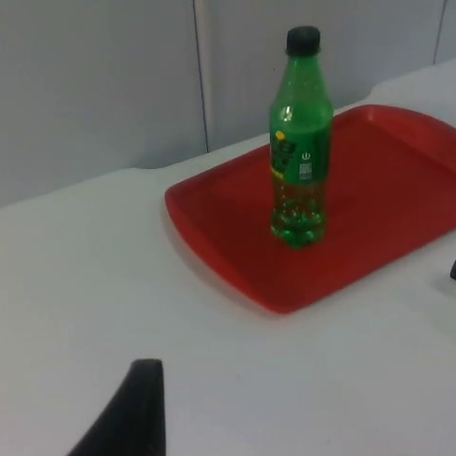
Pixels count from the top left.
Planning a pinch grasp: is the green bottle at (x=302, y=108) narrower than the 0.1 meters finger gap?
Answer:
Yes
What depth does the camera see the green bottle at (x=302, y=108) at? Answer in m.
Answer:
0.55
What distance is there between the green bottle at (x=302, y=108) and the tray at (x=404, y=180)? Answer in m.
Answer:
0.25
